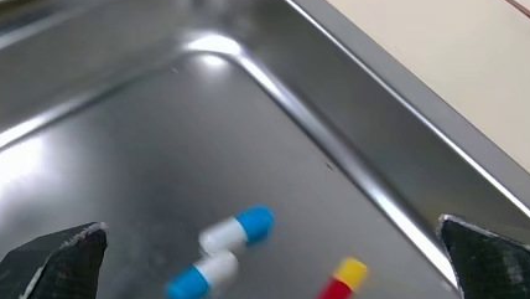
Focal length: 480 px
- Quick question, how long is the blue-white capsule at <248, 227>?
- Somewhere around 0.9 inches.
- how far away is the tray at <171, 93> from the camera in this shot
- 7.1 inches, roughly.
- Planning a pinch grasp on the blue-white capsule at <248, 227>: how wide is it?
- Best guess: 0.4 inches.
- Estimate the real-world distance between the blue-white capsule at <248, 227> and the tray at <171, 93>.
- That's roughly 2.5 inches.
